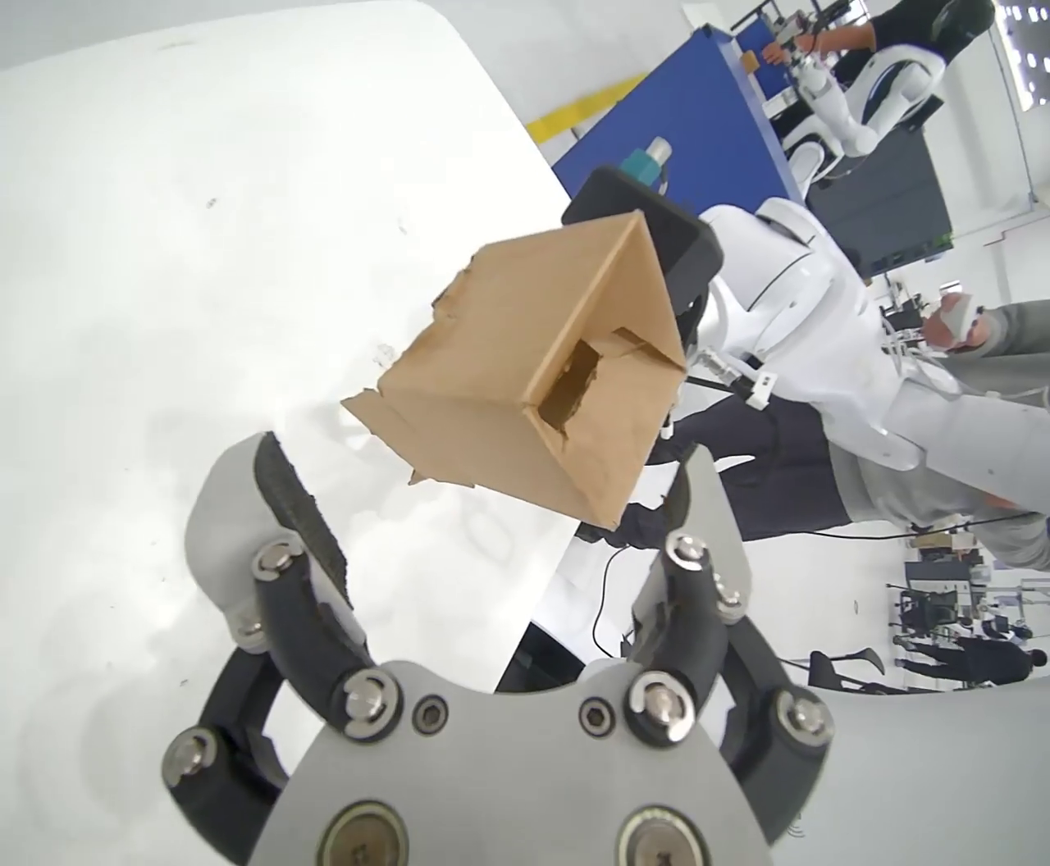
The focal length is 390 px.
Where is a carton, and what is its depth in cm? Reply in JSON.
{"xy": [545, 374], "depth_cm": 10.8}
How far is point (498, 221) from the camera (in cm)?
46.9
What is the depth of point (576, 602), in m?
0.865
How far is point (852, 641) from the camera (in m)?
3.219
